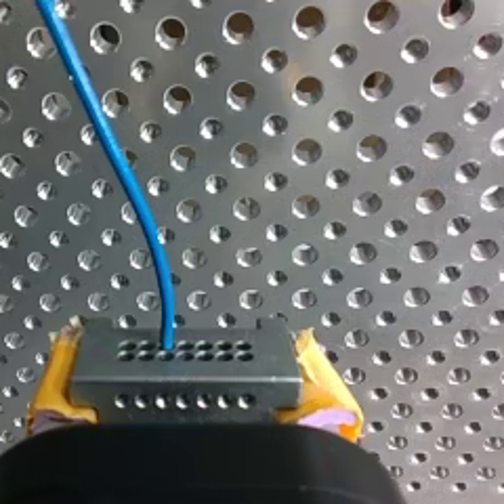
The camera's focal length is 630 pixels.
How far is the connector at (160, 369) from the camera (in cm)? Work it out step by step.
Actual span ≈ 4.1 cm
Opposite edges: (74, 369), (299, 369)
Span in pixels = 299 - 74 = 225 px
Depth = focal length × actual span / span in pixels = 630 × 4.1 / 225 = 11.5 cm
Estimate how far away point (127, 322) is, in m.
0.257
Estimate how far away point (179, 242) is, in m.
0.231
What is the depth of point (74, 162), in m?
0.220
